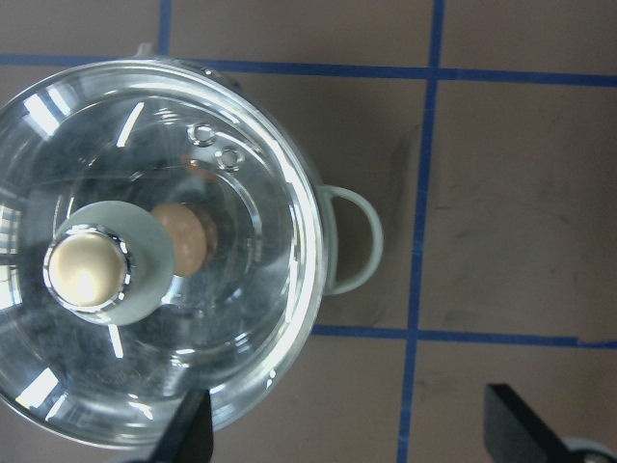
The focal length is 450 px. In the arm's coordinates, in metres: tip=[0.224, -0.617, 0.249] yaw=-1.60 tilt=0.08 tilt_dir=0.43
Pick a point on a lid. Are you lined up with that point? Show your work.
Lid: pixel (164, 253)
Where the gripper would land: (335, 290)
Error right in the image ≈ -0.096 m
Error up in the image ≈ 0.047 m
Image right, in the arm's axes = (cos(yaw), sin(yaw)) = (cos(-1.60), sin(-1.60)) = (-0.029, -1.000)
Image up, in the arm's axes = (-sin(yaw), cos(yaw)) = (1.000, -0.029)
Move = error right × image right + error up × image up = -0.096 × (-0.029, -1.000) + 0.047 × (1.000, -0.029) = (0.050, 0.095) m
Target = tip + move = (0.224, -0.617) + (0.050, 0.095) = (0.274, -0.522) m
Distance to move = √(0.050² + 0.095²) = 0.107 m
Lined up (within 0.02 m)? 0.107 ≥ 0.02, so no
